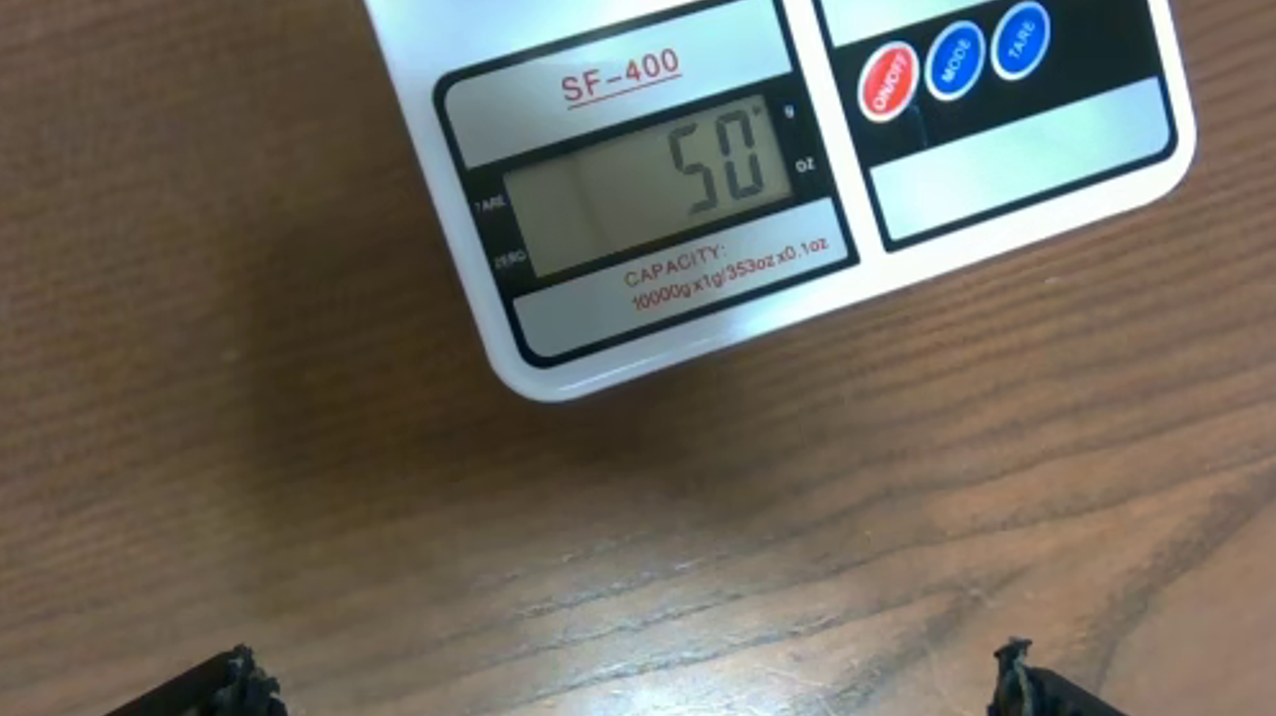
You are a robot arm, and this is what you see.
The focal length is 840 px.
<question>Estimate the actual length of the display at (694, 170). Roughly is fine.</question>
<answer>2 inches.</answer>
